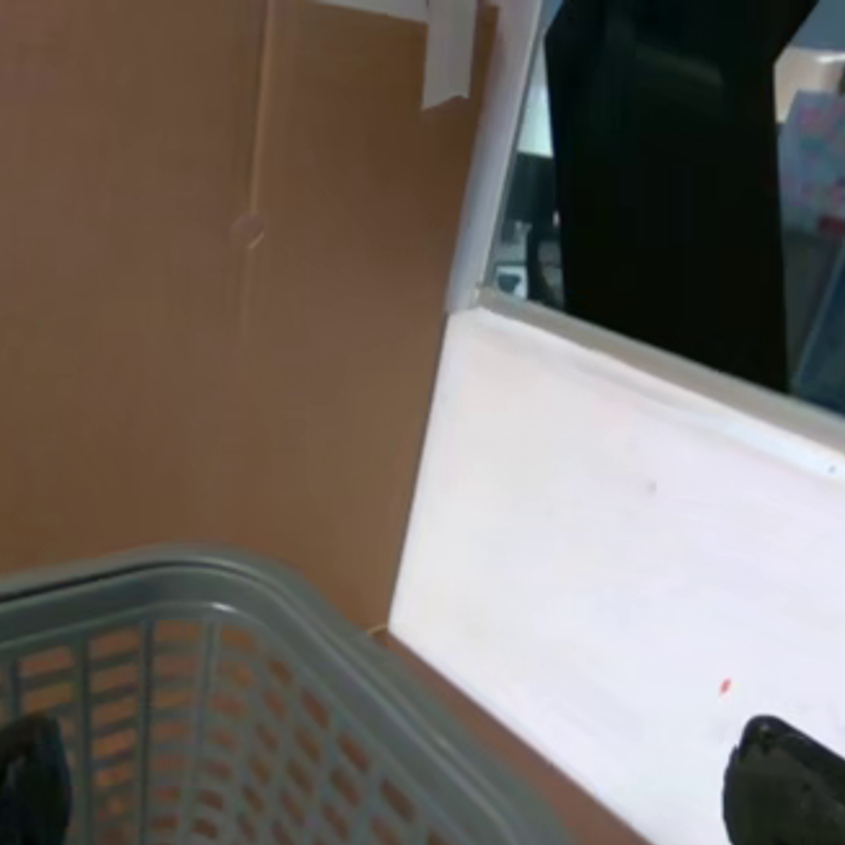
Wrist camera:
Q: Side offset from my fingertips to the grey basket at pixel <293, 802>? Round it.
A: left by 2 inches
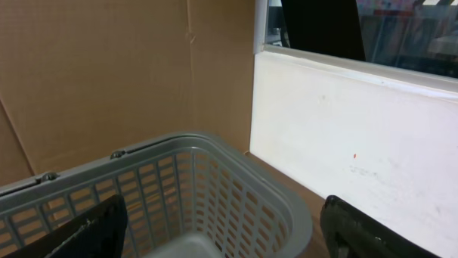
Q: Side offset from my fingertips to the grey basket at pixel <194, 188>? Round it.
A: left by 2 inches
